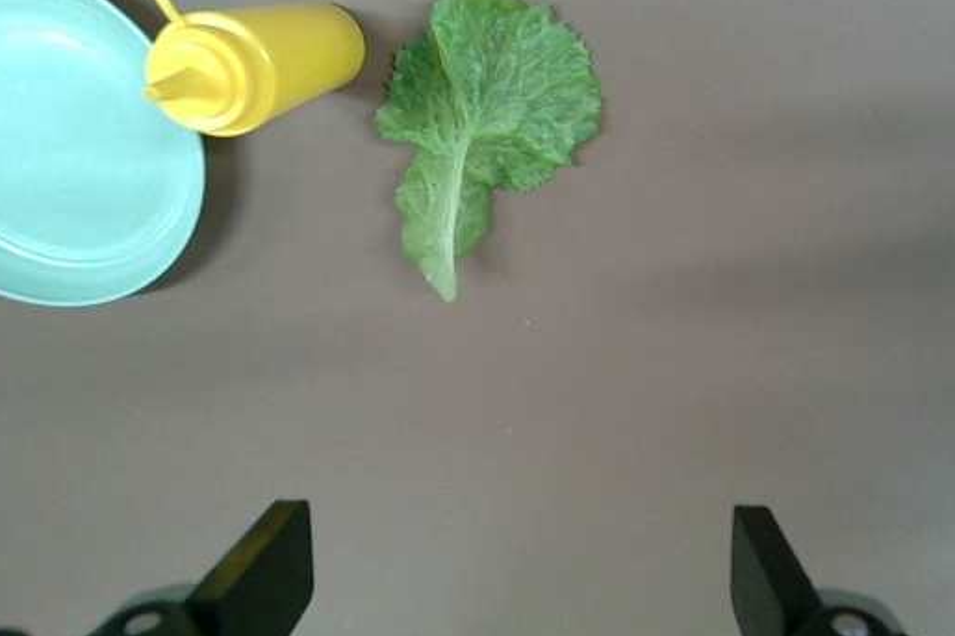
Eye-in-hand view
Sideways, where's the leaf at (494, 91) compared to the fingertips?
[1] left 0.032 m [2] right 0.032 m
[1] left 0.032 m
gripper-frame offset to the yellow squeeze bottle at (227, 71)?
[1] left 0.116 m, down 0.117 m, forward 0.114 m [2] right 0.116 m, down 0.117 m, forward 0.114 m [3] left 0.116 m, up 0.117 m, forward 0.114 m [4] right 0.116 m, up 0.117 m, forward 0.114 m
[3] left 0.116 m, up 0.117 m, forward 0.114 m
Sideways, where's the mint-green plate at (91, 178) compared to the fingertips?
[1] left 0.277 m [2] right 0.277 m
[1] left 0.277 m
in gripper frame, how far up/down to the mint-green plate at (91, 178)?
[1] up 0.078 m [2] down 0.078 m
[1] up 0.078 m
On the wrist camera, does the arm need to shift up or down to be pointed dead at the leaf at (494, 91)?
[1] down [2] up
[2] up
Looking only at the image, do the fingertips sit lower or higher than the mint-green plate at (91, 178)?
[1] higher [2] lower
[2] lower
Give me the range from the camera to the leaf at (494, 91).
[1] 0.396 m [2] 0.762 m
[1] 0.396 m
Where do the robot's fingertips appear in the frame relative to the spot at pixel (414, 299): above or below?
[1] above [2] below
[2] below
